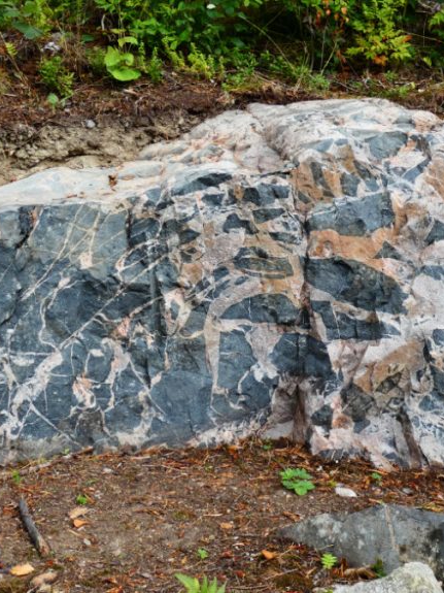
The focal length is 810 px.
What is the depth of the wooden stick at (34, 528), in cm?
352.7
